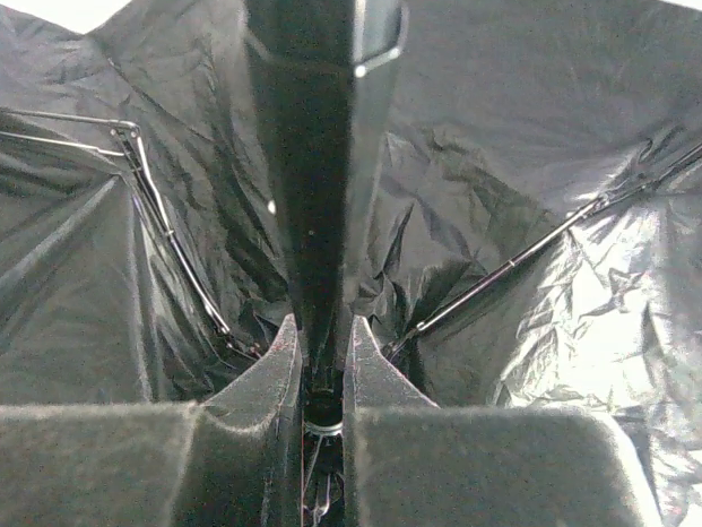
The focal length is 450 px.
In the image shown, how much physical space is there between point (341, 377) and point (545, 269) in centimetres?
22.7

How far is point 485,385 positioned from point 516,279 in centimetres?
7.0

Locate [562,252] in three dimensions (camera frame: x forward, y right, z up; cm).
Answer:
(28.3, 13.5, 0.7)

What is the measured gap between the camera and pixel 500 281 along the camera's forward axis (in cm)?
27.8

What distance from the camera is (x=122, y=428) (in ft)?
0.108

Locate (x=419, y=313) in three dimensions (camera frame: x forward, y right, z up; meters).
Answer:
(0.269, 0.042, -0.030)

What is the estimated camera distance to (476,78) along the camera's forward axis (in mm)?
343

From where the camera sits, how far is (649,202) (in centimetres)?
29.7

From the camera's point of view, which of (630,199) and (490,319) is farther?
(630,199)

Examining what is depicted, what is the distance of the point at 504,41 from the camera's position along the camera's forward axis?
35.5cm

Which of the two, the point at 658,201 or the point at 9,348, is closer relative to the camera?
the point at 9,348

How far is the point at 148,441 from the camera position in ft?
0.106

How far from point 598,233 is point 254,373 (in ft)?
0.885

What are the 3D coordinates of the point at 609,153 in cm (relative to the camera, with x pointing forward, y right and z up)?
(31.2, 18.4, 7.8)

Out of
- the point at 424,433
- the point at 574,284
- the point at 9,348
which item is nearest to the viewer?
the point at 424,433

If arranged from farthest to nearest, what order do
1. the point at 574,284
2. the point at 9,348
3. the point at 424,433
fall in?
the point at 574,284 → the point at 9,348 → the point at 424,433

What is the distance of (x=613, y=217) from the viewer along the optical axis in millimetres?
293

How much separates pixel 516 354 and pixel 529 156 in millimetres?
137

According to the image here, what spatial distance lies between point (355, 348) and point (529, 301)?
19.9cm

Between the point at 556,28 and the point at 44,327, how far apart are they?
42.3cm

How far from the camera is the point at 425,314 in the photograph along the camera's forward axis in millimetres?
270

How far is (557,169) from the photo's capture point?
301 millimetres
